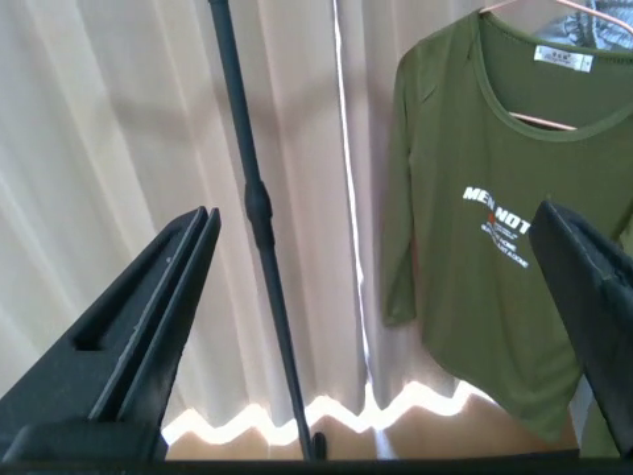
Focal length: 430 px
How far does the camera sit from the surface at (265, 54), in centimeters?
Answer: The range from the camera to the surface at (265, 54) is 66.6 cm.
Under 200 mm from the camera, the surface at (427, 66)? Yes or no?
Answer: no
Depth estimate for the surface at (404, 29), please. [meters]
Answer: The range from the camera to the surface at (404, 29) is 0.647 m.
